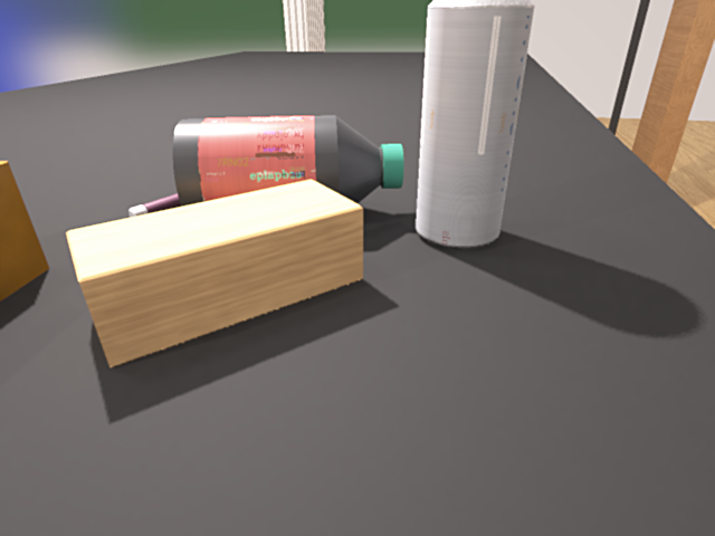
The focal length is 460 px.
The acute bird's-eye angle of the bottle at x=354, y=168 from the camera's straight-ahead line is 87°.
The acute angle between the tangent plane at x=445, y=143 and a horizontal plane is 90°.
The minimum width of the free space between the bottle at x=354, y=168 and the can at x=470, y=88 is 0.6 inches.
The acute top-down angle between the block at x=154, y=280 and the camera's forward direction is 57°.
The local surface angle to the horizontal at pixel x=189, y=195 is 83°.
